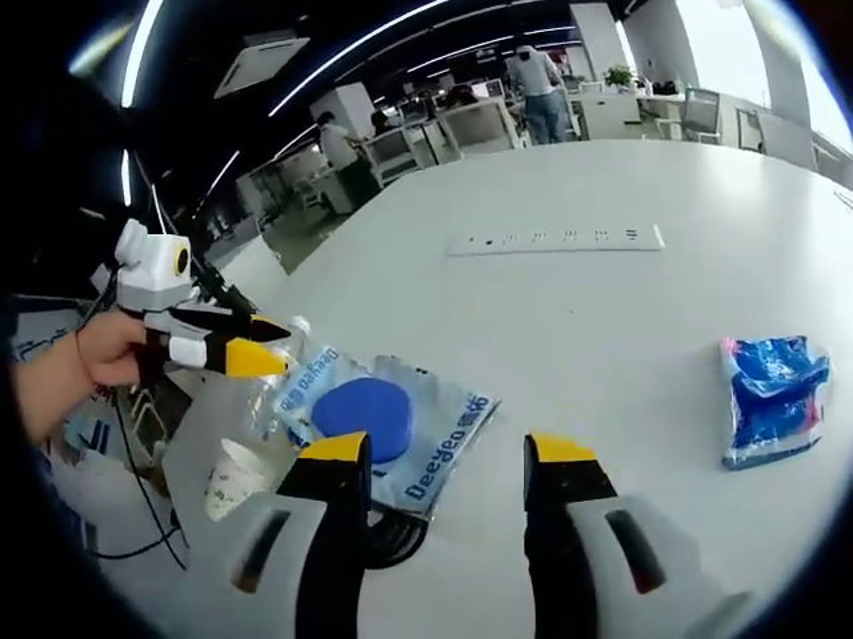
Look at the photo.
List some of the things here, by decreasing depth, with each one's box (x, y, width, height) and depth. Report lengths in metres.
- office chair: [295, 178, 25, 31]; 4.192 m
- office chair: [365, 128, 58, 58]; 2.474 m
- office chair: [557, 87, 24, 54]; 2.090 m
- office chair: [440, 99, 81, 59]; 1.550 m
- white power strip: [448, 225, 217, 32]; 0.273 m
- clear plastic bottle: [249, 316, 62, 126]; 0.257 m
- blue plastic lid: [312, 378, 101, 85]; 0.215 m
- white paper cup: [205, 439, 72, 82]; 0.170 m
- white blue plastic package: [273, 341, 227, 180]; 0.169 m

